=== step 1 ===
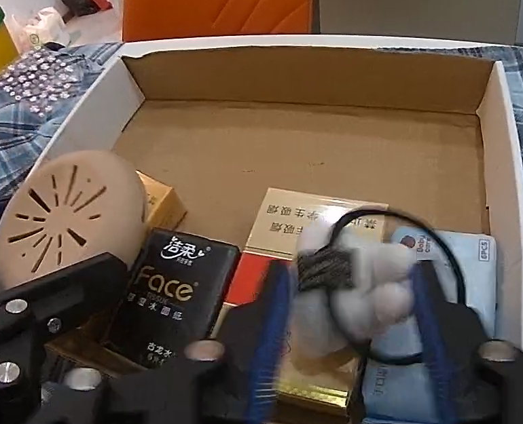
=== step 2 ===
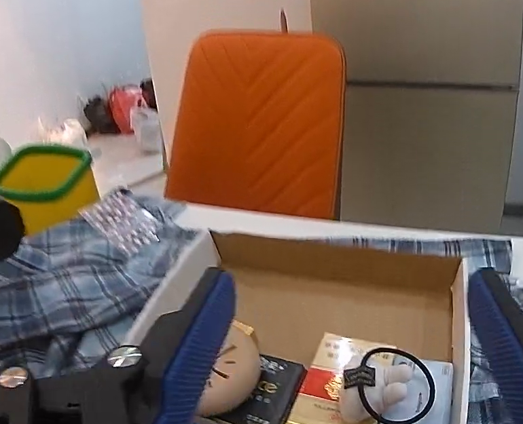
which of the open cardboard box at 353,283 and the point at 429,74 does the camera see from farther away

point at 429,74

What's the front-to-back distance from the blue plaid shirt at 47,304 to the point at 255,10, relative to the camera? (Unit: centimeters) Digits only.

111.9

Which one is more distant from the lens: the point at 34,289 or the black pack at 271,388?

point at 34,289

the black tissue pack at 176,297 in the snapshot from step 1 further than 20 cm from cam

No

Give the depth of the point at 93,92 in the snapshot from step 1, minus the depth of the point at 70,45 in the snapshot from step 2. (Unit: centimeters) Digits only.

-244.4

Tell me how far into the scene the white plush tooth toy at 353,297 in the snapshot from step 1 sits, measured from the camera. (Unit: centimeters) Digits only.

12.4

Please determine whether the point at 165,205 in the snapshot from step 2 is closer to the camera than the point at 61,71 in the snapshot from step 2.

Yes

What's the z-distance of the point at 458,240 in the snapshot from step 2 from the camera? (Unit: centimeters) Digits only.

39.9

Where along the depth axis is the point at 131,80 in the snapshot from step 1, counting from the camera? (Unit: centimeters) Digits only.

27.0

